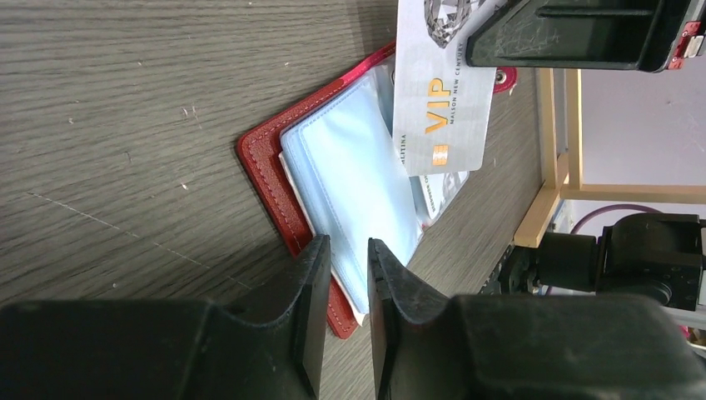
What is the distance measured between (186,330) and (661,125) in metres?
0.724

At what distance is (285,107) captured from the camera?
0.138 m

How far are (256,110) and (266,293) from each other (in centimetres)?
7.0

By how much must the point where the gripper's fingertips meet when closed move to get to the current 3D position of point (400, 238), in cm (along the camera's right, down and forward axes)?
(2.6, 0.1, 3.4)

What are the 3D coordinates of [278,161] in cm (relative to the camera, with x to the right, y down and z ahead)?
(-2.7, -1.5, 13.2)

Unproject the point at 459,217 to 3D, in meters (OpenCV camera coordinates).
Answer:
(0.081, 0.011, 0.273)

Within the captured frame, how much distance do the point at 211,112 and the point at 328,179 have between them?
51mm

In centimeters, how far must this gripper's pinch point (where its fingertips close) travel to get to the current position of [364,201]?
2.3

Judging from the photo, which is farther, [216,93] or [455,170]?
[455,170]

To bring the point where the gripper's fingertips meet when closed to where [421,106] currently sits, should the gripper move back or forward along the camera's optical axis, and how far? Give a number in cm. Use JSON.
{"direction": "forward", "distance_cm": 2.8}

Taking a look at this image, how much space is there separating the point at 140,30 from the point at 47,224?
0.056 meters

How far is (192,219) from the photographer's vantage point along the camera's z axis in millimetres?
112

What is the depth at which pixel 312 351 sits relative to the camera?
91mm

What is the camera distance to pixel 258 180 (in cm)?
12.6

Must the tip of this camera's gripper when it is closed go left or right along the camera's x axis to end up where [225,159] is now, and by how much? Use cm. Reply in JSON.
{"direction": "left", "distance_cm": 4.0}

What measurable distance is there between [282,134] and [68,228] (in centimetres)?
7.0

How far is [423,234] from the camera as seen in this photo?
22.9 cm

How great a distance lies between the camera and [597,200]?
0.443 m

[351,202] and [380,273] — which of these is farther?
[351,202]

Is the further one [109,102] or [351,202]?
[351,202]

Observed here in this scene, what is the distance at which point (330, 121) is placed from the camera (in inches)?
5.78

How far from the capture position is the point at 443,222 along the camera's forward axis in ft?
0.825

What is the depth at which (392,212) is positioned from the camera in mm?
179

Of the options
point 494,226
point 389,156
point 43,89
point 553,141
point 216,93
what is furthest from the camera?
point 553,141

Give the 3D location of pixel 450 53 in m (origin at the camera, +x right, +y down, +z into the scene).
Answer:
(0.046, -0.070, 0.170)

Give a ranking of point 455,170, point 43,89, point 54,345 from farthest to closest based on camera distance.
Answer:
point 455,170, point 43,89, point 54,345

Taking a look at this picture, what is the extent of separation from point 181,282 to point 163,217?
0.021 m
